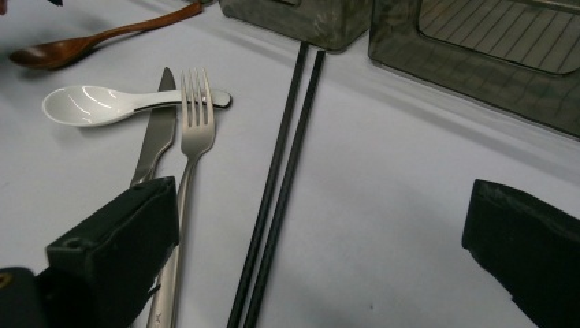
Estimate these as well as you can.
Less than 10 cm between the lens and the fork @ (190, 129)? no
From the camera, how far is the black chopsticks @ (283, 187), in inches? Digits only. 6.5
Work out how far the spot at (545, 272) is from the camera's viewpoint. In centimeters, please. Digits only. 6.5
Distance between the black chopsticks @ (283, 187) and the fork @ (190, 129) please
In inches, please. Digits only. 3.3
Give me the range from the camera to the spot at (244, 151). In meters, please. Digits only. 0.188
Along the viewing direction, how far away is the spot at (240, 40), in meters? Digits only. 0.268
